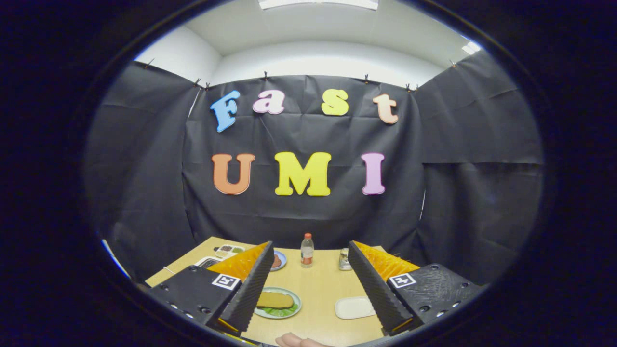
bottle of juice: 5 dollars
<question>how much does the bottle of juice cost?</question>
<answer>5 dollars</answer>
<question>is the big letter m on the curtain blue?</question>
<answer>no, the m is yellow.</answer>
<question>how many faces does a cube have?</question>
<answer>a cube has six faces.</answer>
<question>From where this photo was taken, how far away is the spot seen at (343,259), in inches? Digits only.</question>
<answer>25.0</answer>
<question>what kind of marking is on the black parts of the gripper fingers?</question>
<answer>they have square black and white tags on them.</answer>
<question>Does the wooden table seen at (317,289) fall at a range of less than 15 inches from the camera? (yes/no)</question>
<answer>No</answer>
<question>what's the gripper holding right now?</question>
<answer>nothing, it's empty</answer>
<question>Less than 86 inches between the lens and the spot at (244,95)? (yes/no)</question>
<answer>Yes</answer>
